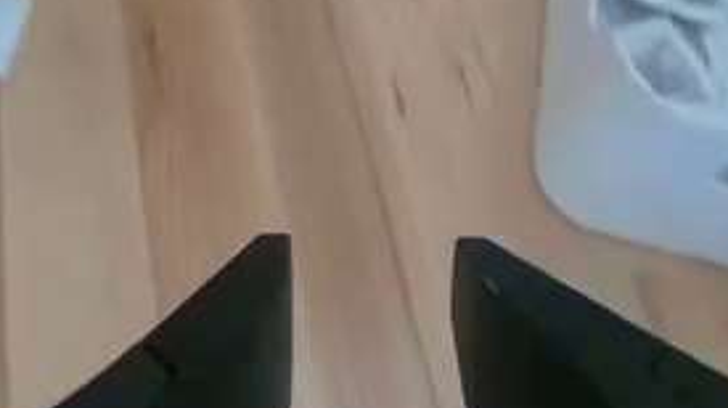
The depth of the spot at pixel (681, 229) is twenty-eight centimetres.
Measured from the camera, the closer of the spot at pixel (221, 170) and the spot at pixel (281, 327) is the spot at pixel (281, 327).
By my estimate, the spot at pixel (64, 147) is twenty-seven centimetres from the camera.
Along the camera's viewing axis, the spot at pixel (313, 120) is thirty centimetres out.
Looking through the camera, the spot at pixel (644, 223) is about twenty-nine centimetres away.
By my estimate, the spot at pixel (3, 11) is twenty-nine centimetres from the camera.
The straight-line distance between the spot at pixel (221, 170) and the spot at pixel (3, 11) is ten centimetres.
